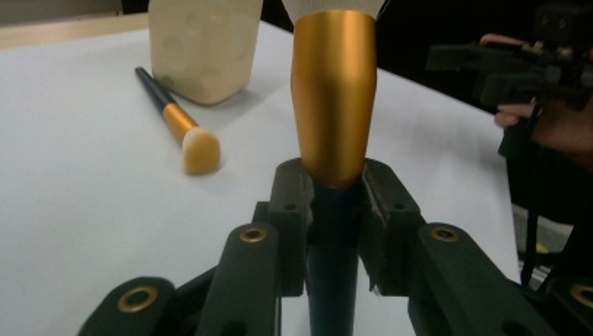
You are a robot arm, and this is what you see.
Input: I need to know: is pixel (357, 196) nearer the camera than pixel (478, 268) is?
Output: Nope
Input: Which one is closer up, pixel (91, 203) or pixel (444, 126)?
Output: pixel (91, 203)
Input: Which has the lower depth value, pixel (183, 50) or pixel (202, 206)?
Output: pixel (202, 206)
